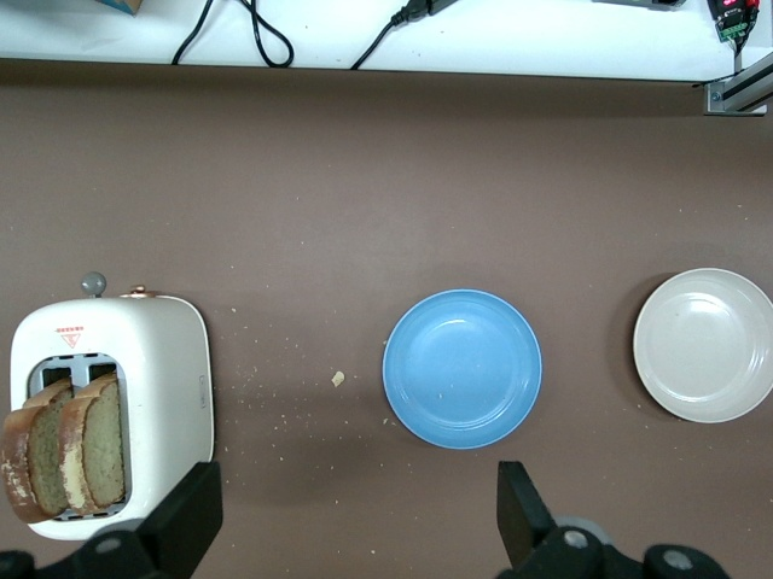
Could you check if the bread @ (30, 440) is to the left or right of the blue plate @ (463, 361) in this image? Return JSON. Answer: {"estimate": "left"}
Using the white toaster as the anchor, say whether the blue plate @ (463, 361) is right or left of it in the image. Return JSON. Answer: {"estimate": "right"}
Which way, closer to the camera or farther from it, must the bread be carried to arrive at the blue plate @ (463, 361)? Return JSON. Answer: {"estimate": "farther"}
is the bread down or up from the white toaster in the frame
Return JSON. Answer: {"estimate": "down"}
